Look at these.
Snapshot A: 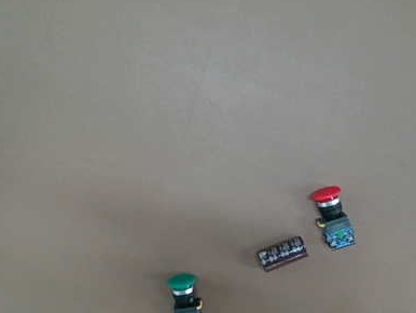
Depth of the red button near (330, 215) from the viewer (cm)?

53.7 cm

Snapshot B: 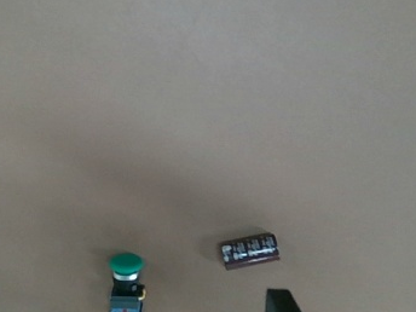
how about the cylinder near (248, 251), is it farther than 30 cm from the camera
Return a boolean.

True

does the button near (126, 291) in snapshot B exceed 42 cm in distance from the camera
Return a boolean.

True

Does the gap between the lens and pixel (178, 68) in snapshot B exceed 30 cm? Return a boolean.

True

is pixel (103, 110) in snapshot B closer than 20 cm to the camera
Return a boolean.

False

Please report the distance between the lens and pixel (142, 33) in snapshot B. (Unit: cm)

50.3 cm

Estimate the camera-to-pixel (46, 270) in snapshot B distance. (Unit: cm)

54.4 cm

